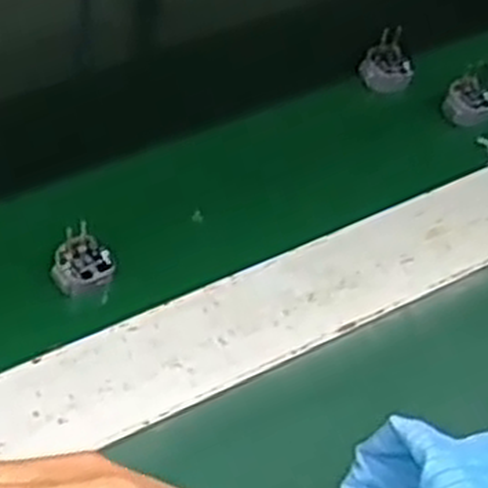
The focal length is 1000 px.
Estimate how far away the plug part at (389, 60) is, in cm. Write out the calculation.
Edges: (388, 27), (388, 94)
Actual span ≈ 3.8 cm
Apparent span = 94 − 27 = 67 px
Distance from the camera = focal length × actual span ÷ apparent span = 1000 × 3.8 ÷ 67 = 56.7 cm
